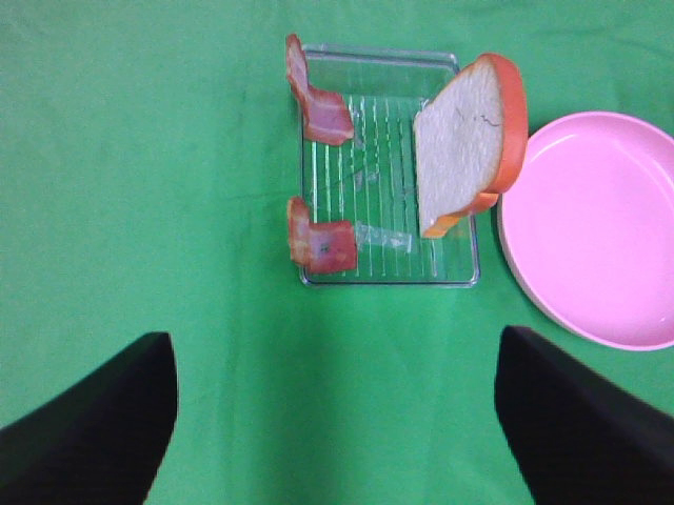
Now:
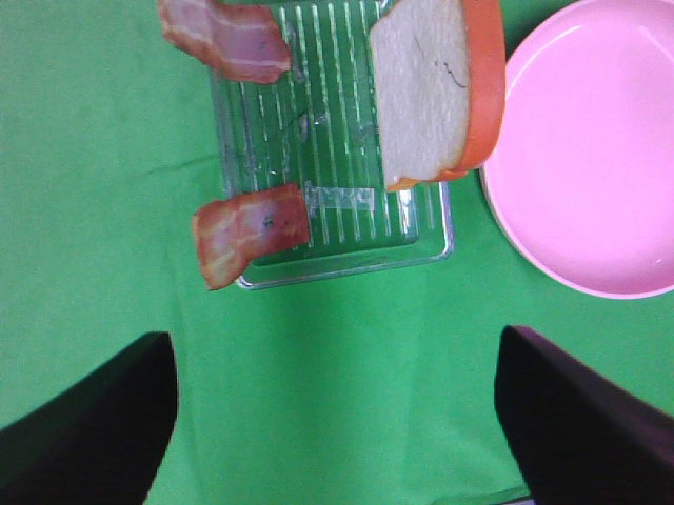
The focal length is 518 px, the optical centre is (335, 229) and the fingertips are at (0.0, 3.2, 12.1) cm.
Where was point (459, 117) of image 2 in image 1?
[494, 148]
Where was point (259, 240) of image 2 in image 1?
[315, 260]
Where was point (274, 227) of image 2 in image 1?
[328, 252]
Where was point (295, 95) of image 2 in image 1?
[354, 156]
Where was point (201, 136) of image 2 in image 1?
[277, 177]
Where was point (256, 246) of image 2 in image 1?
[313, 264]
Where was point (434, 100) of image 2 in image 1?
[472, 145]
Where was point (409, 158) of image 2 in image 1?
[447, 198]
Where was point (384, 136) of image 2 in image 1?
[423, 192]
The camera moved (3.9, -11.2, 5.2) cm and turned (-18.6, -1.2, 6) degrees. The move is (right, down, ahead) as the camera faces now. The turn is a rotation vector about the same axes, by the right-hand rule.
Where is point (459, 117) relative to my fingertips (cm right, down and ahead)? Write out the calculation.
Match in image 1: (494, 148)
Lens distortion: small
Corrected for the turn = (494, 148) rotated by (18.6, 1.2, -6) degrees = (506, -62)
Shift in y = -62 - 117 = -179 px
Pixels from centre = -62 - 229 = -291 px
Depth = (focal length * move down - pixels from centre * move ahead) / shift = (518 * (-11.2) - (-291) * 5.2) / (-179) = (-5801.6 - (-1513.2)) / (-179) = -4288.4 / (-179) = 24.0 cm
Right of the camera = (x - centre x) * depth / focal length = (459 - 335) * 24.0 / 518 = 5.7 cm
Down from the camera = (y - centre y) * depth / focal length = (117 - 229) * 24.0 / 518 = -5.2 cm
From the fingertips = (right, down, depth) - fingertips = (5.7, -5.2, 24.0) - (0.0, 3.2, 12.1) = (5.7, -8.4, 11.9) cm
Would the fingertips close on that exact spot? no
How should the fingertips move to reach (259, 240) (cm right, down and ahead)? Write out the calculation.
Match in image 1: (315, 260)
Lens distortion: small
Corrected for the turn = (315, 260) rotated by (18.6, 1.2, -6) degrees = (320, 90)
Shift in y = 90 - 240 = -150 px
Pixels from centre = 90 - 229 = -139 px
Depth = (focal length * move down - pixels from centre * move ahead) / shift = (518 * (-11.2) - (-139) * 5.2) / (-150) = (-5801.6 - (-722.8)) / (-150) = -5078.8 / (-150) = 33.9 cm
Right of the camera = (x - centre x) * depth / focal length = (259 - 335) * 33.9 / 518 = -5.0 cm
Down from the camera = (y - centre y) * depth / focal length = (240 - 229) * 33.9 / 518 = 0.7 cm
From the fingertips = (right, down, depth) - fingertips = (-5.0, 0.7, 33.9) - (0.0, 3.2, 12.1) = (-5.0, -2.5, 21.8) cm
Would the fingertips close on that exact spot? no
